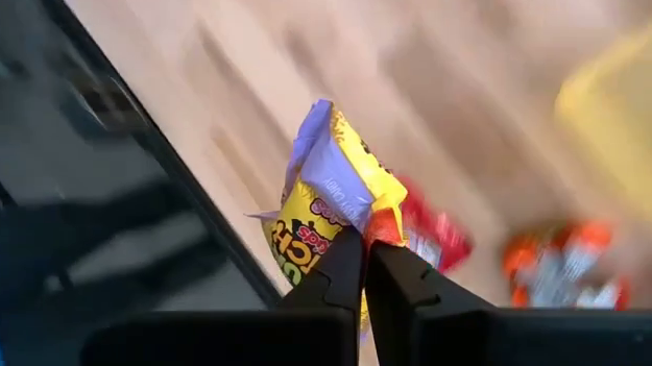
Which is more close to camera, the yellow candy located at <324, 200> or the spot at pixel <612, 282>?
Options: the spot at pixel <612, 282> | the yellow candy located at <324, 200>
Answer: the yellow candy located at <324, 200>
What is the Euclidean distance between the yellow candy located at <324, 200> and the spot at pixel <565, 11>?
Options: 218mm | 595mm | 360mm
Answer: 218mm
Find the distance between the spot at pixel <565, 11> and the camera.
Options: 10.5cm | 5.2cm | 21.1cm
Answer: 21.1cm
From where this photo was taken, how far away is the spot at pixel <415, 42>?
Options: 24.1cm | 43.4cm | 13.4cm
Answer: 24.1cm
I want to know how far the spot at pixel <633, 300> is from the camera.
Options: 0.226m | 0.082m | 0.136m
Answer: 0.226m
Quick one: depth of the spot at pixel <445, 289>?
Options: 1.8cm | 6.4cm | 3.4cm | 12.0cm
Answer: 6.4cm
